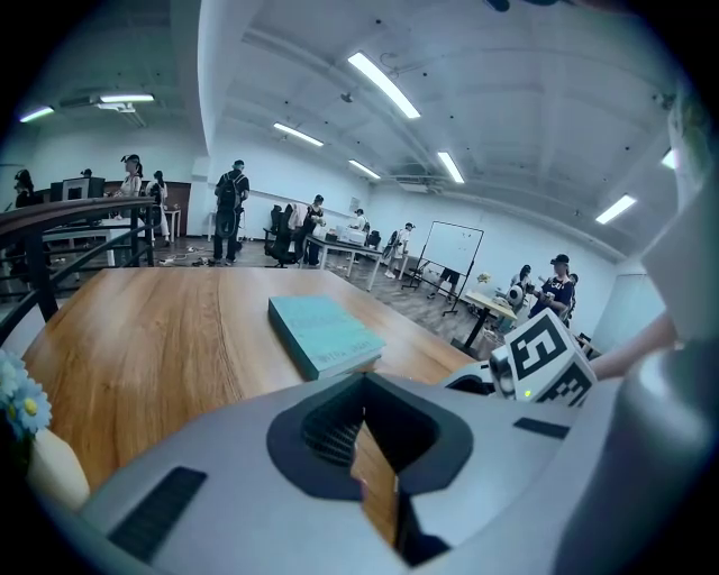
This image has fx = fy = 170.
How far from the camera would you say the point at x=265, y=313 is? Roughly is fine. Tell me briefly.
The estimated depth of the point at x=265, y=313 from the camera is 38 centimeters.
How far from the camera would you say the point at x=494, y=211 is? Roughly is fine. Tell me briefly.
The estimated depth of the point at x=494, y=211 from the camera is 346 centimeters.
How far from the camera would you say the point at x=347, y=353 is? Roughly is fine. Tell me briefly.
The estimated depth of the point at x=347, y=353 from the camera is 29 centimeters.
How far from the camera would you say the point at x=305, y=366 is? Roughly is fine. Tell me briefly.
The estimated depth of the point at x=305, y=366 from the camera is 26 centimeters.
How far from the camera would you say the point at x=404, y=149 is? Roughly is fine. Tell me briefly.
The estimated depth of the point at x=404, y=149 from the camera is 345 centimeters.
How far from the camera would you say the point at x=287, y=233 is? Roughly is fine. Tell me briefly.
The estimated depth of the point at x=287, y=233 from the camera is 206 centimeters.
